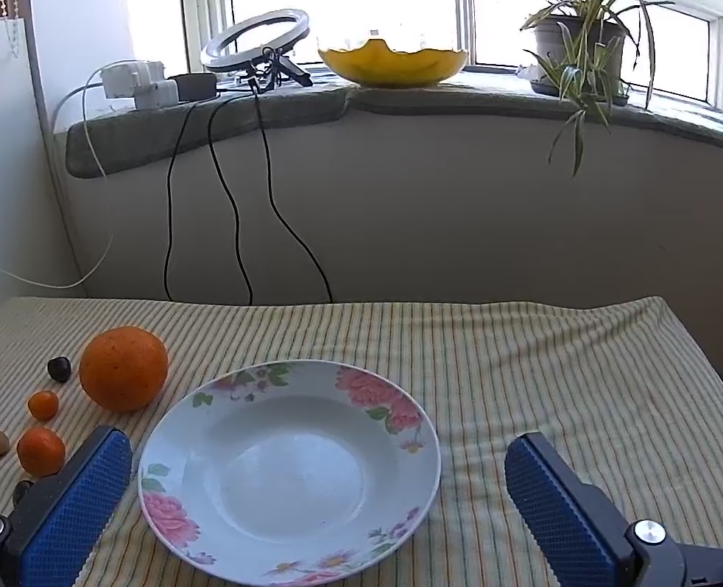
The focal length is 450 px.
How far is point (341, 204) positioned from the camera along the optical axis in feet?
1.829

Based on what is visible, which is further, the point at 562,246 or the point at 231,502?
the point at 562,246

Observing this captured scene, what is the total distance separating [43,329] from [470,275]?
535mm

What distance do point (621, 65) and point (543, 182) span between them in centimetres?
19.1

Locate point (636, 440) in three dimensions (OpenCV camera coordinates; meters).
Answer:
(0.206, 0.106, 0.278)

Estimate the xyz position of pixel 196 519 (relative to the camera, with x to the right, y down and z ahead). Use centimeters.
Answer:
(-8.9, 12.6, 21.8)

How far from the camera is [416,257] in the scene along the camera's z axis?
0.588 meters

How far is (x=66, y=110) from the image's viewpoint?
555mm

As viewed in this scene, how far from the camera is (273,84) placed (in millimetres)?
635

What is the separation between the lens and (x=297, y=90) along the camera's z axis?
1.730 feet

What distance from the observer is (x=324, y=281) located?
2.040 ft

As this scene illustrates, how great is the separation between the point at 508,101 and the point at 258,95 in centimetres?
30.4

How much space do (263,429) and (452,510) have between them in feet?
0.450

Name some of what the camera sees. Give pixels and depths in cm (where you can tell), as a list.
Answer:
- yellow bowl (392, 61): 47.0 cm
- floral plate (386, 414): 28.8 cm
- ring light (255, 43)
- potted plant (582, 46): 36.9 cm

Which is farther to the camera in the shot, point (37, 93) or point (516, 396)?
point (37, 93)

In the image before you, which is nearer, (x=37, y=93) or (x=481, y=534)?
(x=481, y=534)

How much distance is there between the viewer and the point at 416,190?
1.786 ft

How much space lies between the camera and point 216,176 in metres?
0.536
